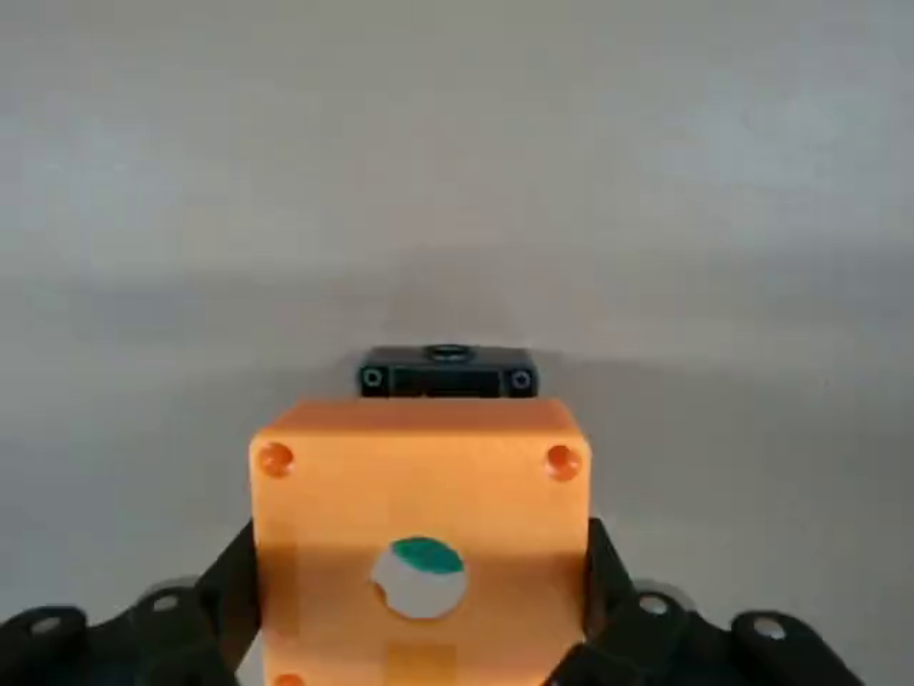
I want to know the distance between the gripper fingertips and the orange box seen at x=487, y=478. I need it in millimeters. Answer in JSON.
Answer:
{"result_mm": 44}
